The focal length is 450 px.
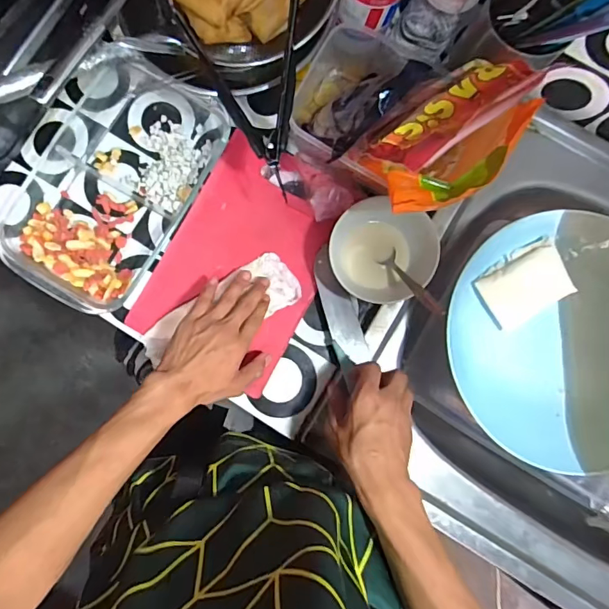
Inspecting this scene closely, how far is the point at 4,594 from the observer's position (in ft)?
0.945

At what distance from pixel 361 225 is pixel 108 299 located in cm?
30.1

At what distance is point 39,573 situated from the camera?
30.7cm

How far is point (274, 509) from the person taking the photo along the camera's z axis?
381 mm

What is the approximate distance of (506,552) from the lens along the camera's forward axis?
21.29 inches

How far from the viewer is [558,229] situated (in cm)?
51.4

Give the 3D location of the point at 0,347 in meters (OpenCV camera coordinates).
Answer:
(-0.956, 0.134, 1.298)

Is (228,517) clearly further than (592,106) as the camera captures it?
No

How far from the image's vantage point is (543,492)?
676 millimetres

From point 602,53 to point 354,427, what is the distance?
1.481ft

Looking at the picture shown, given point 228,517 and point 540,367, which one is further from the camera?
point 540,367

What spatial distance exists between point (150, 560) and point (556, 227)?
507 millimetres

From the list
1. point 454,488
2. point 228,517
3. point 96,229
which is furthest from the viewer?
point 454,488

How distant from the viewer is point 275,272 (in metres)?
0.541

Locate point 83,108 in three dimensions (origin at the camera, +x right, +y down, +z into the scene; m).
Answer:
(-0.277, -0.245, 0.507)

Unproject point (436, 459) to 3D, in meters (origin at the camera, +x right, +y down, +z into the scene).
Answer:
(0.149, 0.178, 0.569)

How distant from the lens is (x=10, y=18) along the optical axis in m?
0.399

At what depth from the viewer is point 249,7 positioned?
0.475 meters

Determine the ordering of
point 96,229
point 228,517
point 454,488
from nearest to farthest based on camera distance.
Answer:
point 228,517
point 96,229
point 454,488

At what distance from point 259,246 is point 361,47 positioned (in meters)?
0.275

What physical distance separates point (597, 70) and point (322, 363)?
43.0cm

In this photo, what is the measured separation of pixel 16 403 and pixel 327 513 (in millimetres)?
1311

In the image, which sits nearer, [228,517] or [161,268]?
[228,517]
